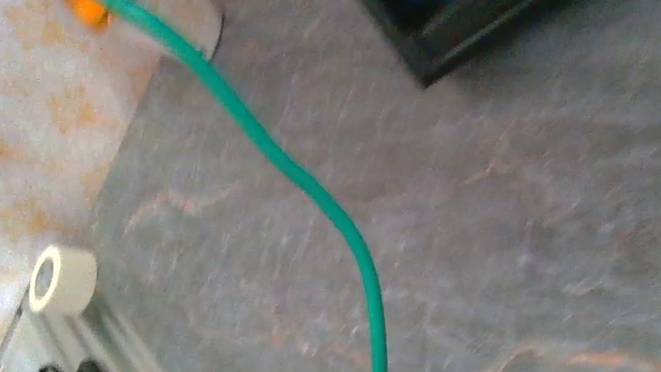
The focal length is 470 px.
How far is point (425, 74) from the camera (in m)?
0.250
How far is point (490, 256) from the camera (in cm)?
23.9
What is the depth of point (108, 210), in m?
0.505
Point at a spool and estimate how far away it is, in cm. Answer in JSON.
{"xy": [73, 270], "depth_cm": 46.8}
